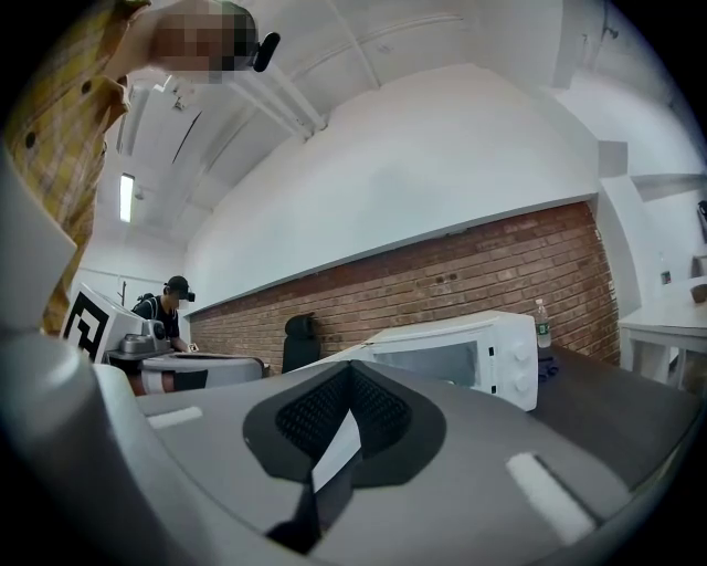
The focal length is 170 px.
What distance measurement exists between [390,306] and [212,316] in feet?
8.520

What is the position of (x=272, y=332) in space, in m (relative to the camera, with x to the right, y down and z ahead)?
(-0.723, 0.462, 1.358)

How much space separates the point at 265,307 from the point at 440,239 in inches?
59.18

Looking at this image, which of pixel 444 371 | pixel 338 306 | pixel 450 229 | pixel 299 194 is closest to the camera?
pixel 444 371

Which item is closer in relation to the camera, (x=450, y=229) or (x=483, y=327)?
(x=483, y=327)

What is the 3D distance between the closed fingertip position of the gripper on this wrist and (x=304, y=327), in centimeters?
94.0

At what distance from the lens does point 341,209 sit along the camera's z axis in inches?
39.92

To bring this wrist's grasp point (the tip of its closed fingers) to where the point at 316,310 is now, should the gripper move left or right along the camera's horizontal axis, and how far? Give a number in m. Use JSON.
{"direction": "left", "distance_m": 0.260}

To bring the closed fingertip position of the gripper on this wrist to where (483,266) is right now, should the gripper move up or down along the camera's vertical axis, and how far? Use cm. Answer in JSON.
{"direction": "up", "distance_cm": 12.1}

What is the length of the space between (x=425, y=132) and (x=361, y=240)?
2.784 feet

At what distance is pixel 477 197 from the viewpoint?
0.660 metres

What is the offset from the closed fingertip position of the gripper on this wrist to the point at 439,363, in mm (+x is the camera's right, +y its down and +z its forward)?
(352, 282, 483)

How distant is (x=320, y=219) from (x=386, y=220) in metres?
0.459

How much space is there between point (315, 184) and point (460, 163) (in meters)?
0.991

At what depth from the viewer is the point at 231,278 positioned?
1.567 m

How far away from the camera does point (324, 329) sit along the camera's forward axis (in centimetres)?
111.5

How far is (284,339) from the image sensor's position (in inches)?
50.27

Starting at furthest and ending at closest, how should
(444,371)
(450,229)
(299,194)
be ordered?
1. (299,194)
2. (450,229)
3. (444,371)

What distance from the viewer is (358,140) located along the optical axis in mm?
1038

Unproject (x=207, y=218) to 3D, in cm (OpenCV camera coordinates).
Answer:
(-276.0, -116.6, 242.8)

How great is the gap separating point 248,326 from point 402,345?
5.568 feet

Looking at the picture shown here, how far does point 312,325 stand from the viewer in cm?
105.0

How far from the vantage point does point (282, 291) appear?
1.350 m

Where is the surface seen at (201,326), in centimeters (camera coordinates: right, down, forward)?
(-269.0, 82.3, 228.1)

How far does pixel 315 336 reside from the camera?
0.967 meters

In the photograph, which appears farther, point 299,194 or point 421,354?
point 299,194

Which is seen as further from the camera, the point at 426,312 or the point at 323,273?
the point at 323,273
